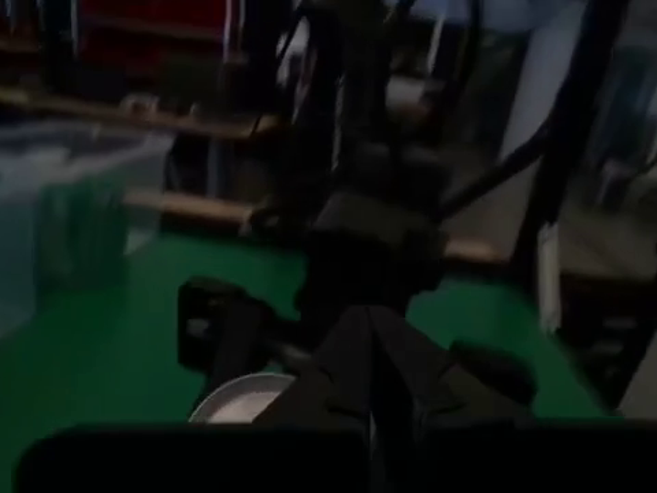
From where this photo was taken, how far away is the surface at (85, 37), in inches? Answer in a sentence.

In camera coordinates, the surface at (85, 37) has a depth of 127.4 inches.

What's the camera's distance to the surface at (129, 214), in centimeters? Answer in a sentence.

Relative to the camera, the surface at (129, 214) sits at a depth of 58.7 centimeters.

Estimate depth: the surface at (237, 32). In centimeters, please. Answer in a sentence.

Along the camera's viewing axis, the surface at (237, 32) is 321.1 centimeters out.

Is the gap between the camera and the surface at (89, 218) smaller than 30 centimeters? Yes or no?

No.

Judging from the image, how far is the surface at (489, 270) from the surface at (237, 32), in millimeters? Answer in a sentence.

In the real scene, the surface at (489, 270) and the surface at (237, 32) are separated by 3095 millimeters, point to point.

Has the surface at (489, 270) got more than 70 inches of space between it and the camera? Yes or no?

No.

